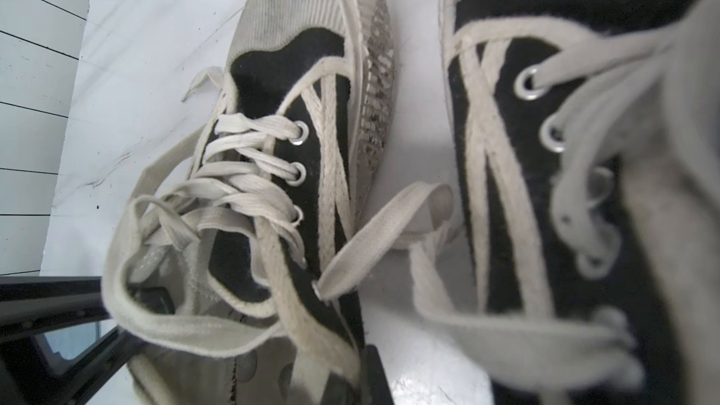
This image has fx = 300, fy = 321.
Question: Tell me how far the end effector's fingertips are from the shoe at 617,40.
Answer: Estimated at 10.6 cm.

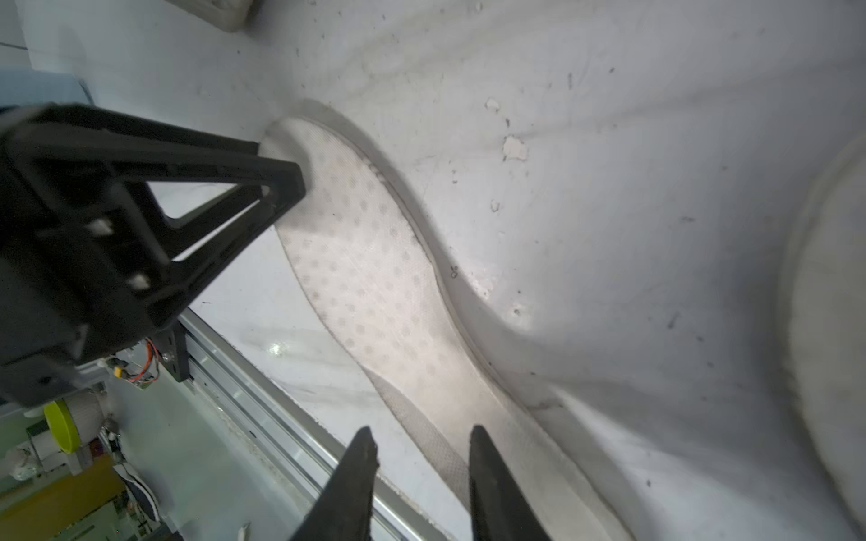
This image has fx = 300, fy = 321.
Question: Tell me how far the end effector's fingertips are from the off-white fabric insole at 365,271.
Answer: Estimated at 7.2 cm.

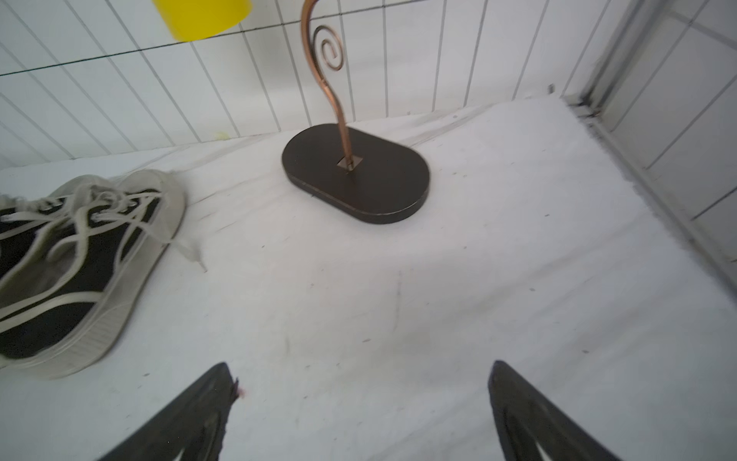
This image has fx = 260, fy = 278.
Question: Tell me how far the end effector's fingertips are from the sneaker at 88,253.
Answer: Estimated at 35.2 cm.

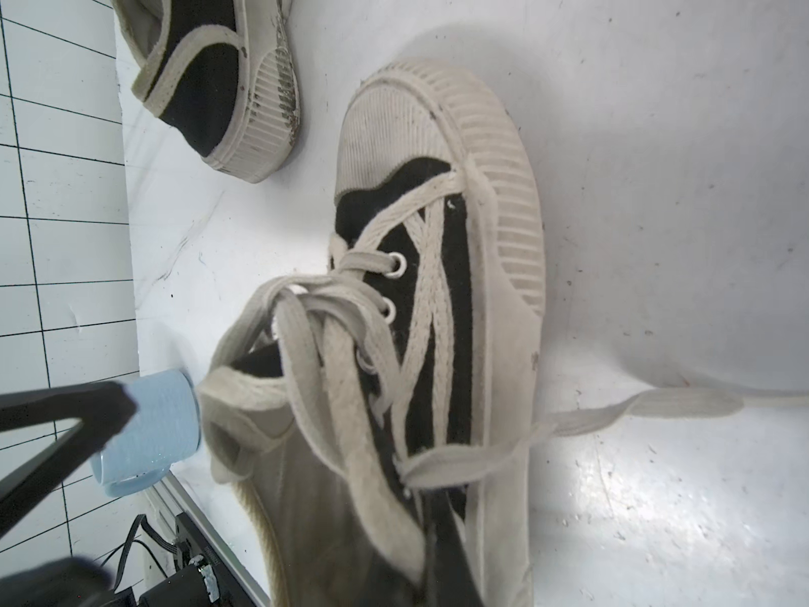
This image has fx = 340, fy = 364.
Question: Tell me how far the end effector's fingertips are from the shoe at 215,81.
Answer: Estimated at 22.4 cm.

